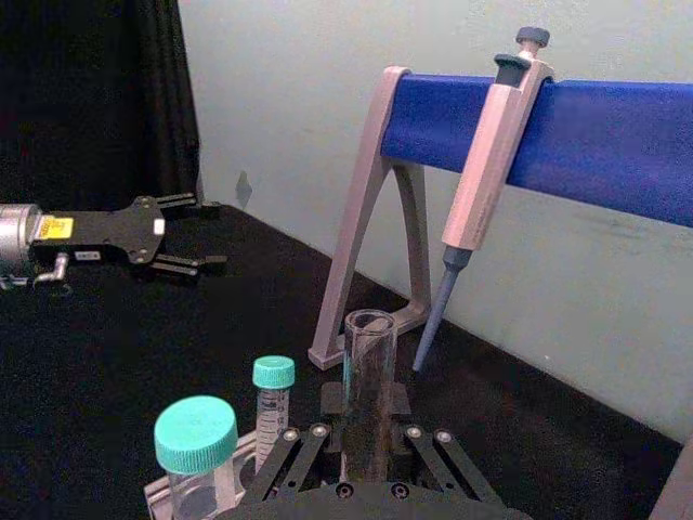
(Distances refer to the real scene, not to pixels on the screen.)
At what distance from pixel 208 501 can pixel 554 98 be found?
0.286 meters

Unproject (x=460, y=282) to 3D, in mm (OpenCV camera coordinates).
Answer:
(134, 25, 489)

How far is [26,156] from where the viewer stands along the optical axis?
2.750ft

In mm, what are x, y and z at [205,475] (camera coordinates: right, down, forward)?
(-58, 90, 177)

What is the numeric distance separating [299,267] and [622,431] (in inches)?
17.11

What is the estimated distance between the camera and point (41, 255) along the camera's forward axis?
343 millimetres

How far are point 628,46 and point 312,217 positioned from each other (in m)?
0.476

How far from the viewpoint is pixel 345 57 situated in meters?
0.551

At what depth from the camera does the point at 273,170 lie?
761 mm

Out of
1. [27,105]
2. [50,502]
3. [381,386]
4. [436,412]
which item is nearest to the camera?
[381,386]

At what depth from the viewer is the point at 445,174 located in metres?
0.478

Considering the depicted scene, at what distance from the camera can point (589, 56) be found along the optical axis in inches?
13.31

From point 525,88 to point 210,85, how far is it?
2.508ft

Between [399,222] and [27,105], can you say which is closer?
[399,222]

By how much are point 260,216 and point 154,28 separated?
0.463m

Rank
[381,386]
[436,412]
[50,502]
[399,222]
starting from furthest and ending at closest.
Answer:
[399,222], [436,412], [50,502], [381,386]

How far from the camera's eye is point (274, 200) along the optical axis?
30.84 inches

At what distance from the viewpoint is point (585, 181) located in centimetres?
24.5

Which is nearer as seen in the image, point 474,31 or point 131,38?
point 474,31

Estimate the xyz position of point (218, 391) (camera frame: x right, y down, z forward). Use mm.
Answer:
(-115, 120, 390)

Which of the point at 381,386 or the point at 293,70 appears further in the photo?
the point at 293,70

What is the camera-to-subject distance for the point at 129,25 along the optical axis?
888 millimetres

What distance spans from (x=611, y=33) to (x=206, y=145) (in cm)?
81.3
